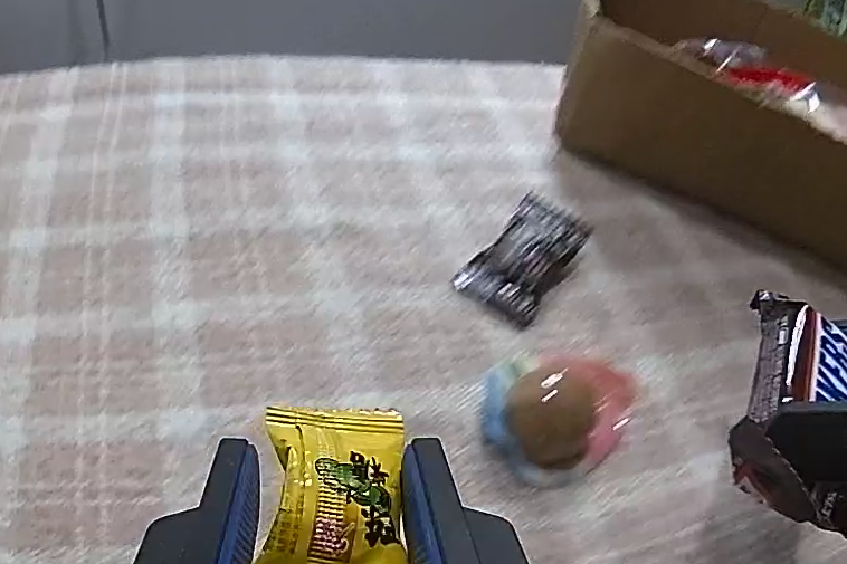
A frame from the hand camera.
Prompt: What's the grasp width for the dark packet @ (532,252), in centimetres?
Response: 2.5 cm.

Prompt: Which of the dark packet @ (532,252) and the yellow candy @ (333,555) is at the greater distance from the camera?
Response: The dark packet.

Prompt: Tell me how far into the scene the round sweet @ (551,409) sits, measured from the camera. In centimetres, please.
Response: 17.1 cm.

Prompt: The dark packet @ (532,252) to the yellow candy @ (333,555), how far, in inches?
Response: 5.8 in.

